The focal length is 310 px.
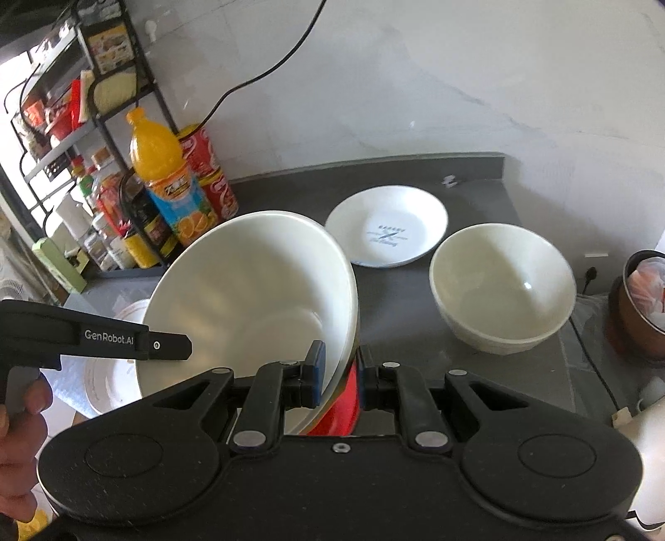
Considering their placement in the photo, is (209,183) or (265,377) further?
(209,183)

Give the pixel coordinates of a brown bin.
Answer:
(644, 308)

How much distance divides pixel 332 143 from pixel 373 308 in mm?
318

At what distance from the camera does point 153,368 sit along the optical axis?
0.527ft

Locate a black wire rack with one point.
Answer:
(83,130)

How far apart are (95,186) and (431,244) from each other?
0.562m

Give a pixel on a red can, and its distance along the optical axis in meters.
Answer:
[210,171], 0.531 meters

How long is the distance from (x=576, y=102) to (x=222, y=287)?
603 mm

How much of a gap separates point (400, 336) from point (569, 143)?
480 mm

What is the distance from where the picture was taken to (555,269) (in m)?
0.278

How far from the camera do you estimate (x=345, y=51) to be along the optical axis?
1.285ft

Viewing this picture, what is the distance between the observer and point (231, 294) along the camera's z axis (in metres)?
0.208

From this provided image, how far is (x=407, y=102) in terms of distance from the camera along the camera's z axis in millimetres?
445

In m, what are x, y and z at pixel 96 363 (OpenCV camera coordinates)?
(-0.410, 0.144, 0.384)

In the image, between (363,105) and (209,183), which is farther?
(209,183)

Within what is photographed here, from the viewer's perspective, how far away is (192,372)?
7.22 inches

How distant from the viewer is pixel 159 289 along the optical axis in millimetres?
178

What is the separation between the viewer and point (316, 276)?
18.9cm

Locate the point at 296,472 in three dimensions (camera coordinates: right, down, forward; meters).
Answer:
(-0.008, 0.036, 0.048)

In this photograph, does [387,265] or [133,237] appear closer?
[387,265]

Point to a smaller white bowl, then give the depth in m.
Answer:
[503,287], 0.343 m
